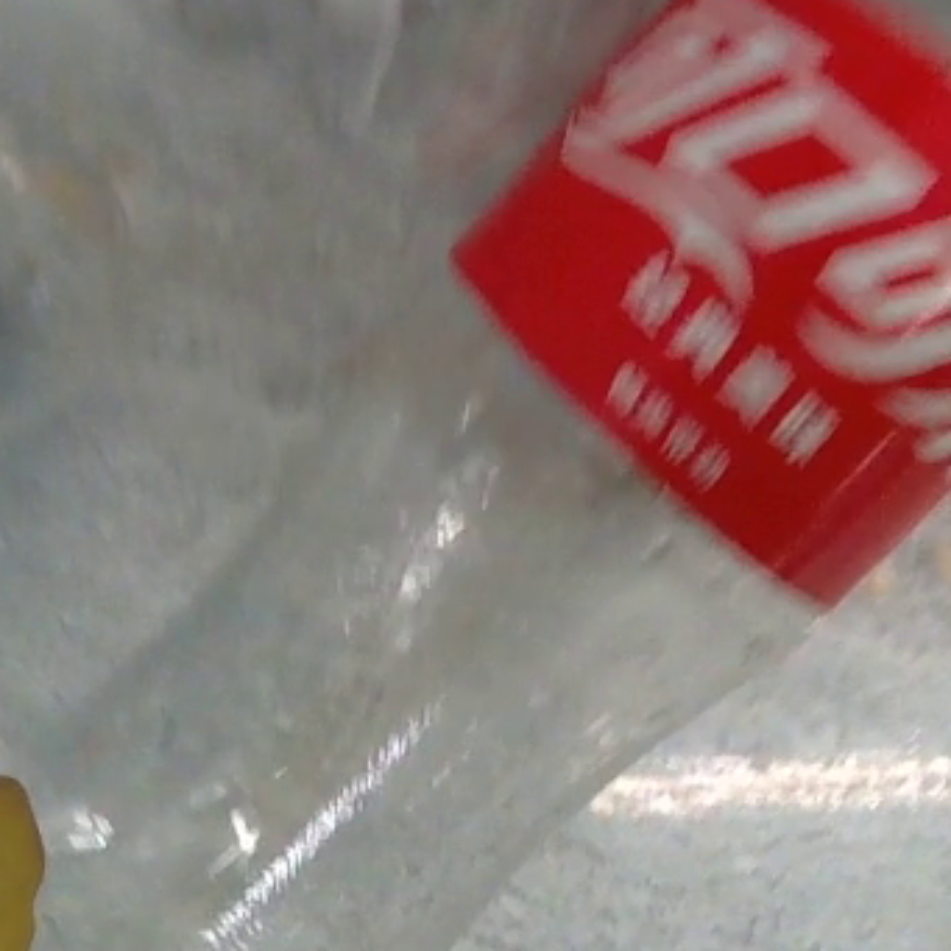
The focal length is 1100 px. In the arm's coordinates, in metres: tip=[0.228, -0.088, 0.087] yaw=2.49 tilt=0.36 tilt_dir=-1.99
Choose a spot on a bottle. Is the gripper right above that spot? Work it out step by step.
Bottle: at (589, 492)
Going straight down, the gripper lands at: (615, 603)
Offset right in the picture ≈ -0.004 m
Offset up in the picture ≈ 0.017 m
Picture right, in the arm's axes = (cos(yaw), sin(yaw)) = (cos(2.49), sin(2.49)) = (-0.795, 0.606)
Picture up, in the arm's axes = (-sin(yaw), cos(yaw)) = (-0.606, -0.795)
Move = offset right × picture right + offset up × picture up = -0.004 × (-0.795, 0.606) + 0.017 × (-0.606, -0.795) = (-0.007, -0.016) m
Goal = tip + move = (0.228, -0.088) + (-0.007, -0.016) = (0.221, -0.104) m
Distance to move = √((-0.007)² + (-0.016)²) = 0.017 m
Lined up (within 0.02 m)? 0.017 < 0.02, so yes
